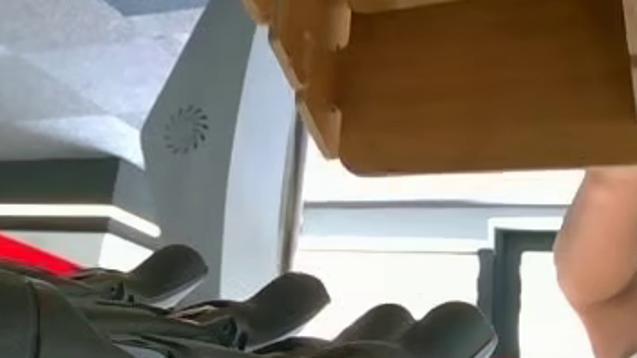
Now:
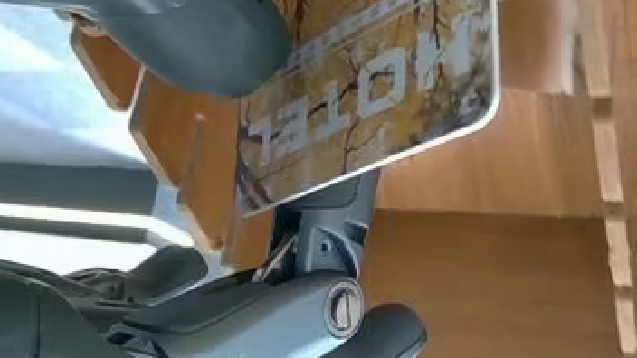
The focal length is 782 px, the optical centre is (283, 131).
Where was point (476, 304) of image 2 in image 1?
[477, 70]
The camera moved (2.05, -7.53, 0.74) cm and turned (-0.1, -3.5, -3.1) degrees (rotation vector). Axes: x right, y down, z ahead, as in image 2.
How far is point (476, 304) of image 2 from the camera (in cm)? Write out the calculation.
Same point in image 1: (477, 70)
Lens distortion: small
With the camera's turn undone = (477, 70) rotated by (0.1, 3.5, 3.1) degrees = (532, 80)
Shift in y = 80 - 304 = -224 px
Pixels from centre = 80 - 131 = -51 px
Depth = (focal length × move down - pixels from centre × move ahead) / shift = (782 × (-7.53) - (-51) × 0.74) / (-224) = (-5888.46 - (-37.74)) / (-224) = -5850.72 / (-224) = 26.1 cm
